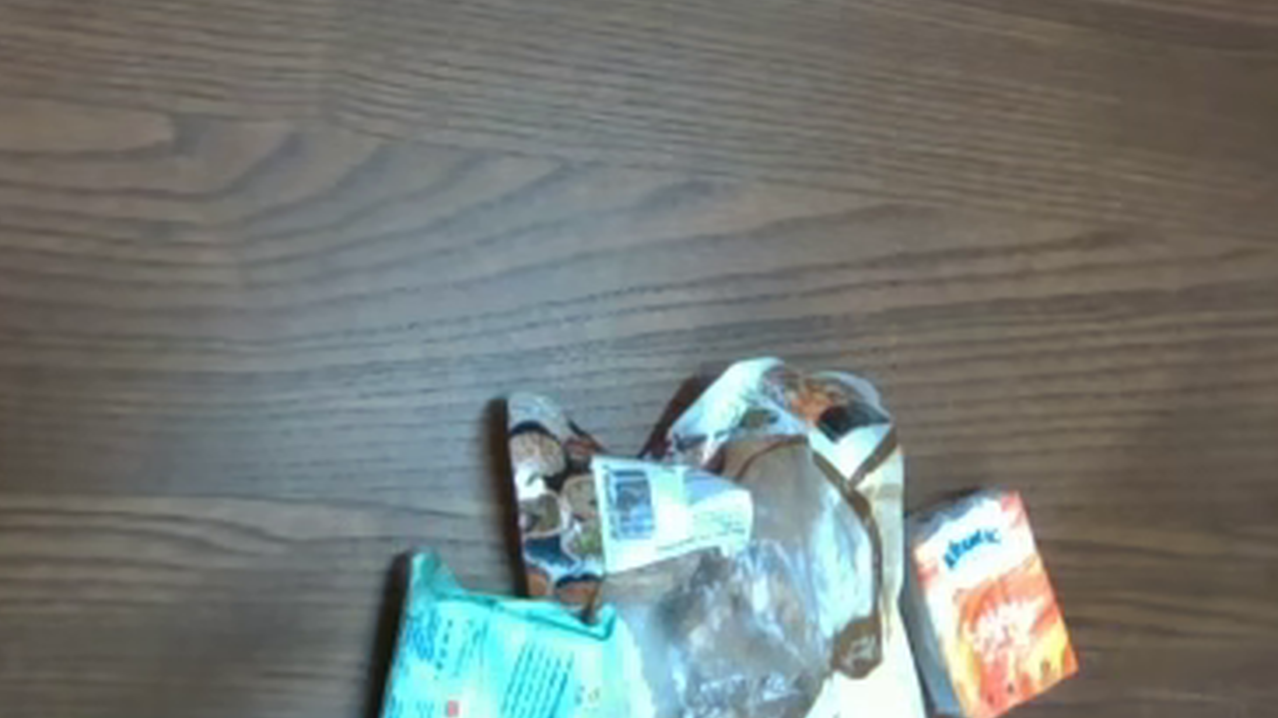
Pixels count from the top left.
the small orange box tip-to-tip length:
7.7 cm
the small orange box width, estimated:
5.4 cm
